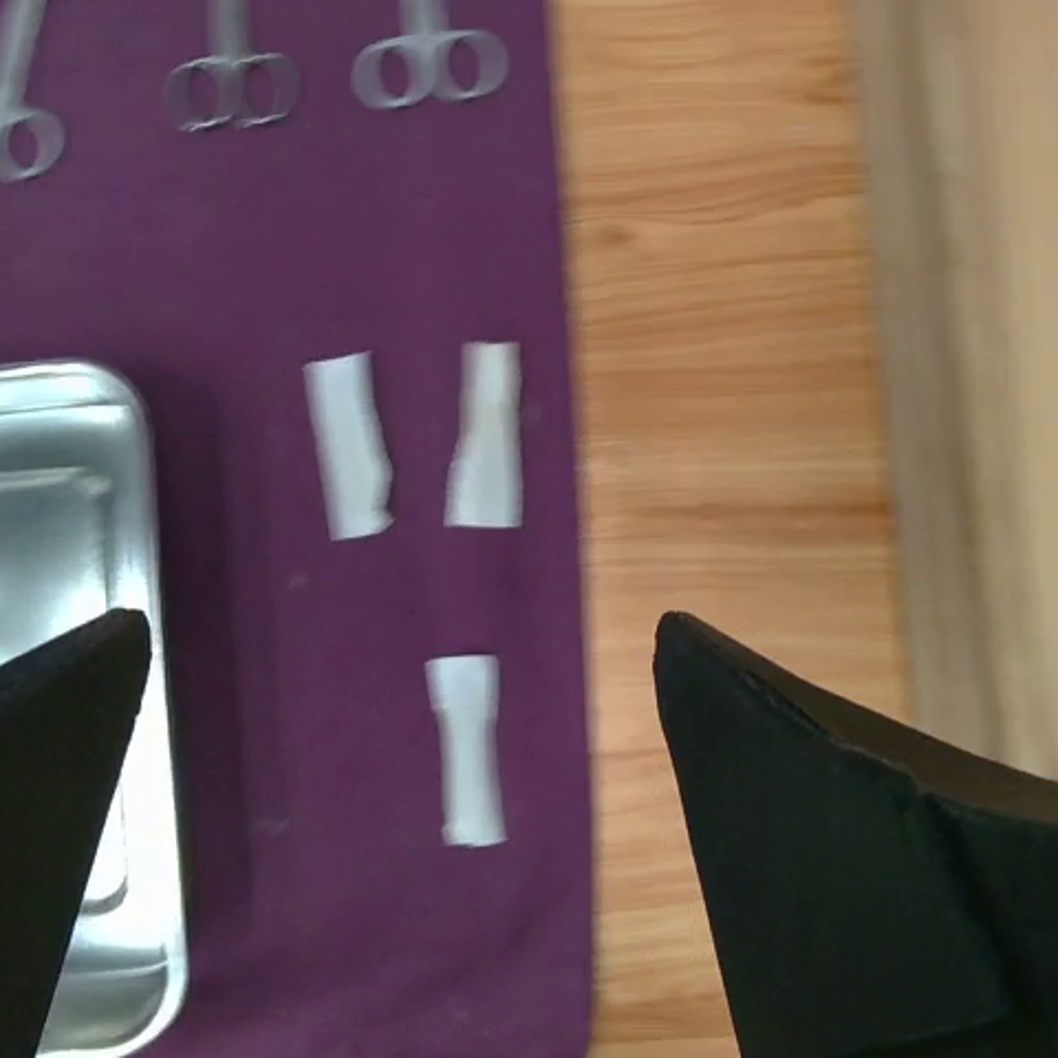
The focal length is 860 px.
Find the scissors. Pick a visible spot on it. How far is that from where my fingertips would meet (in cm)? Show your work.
Where the fingertips would meet: pixel (397, 636), depth ≈ 14.9 cm
Scissors: pixel (428, 42), depth ≈ 34.2 cm
Forward = object depth - fingertip depth = 34.2 - 14.9 = 19.3 cm
Right of the fingertips ≈ 0.4 cm
Down from the fingertips ≈ -21.2 cm
Straight-line distance = √(forward² + right² + down²) = √(19.3² + 0.4² + (-21.2)²) = 28.7 cm
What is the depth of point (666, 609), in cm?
32.9
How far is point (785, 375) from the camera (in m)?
0.33
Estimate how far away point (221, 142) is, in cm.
34.3
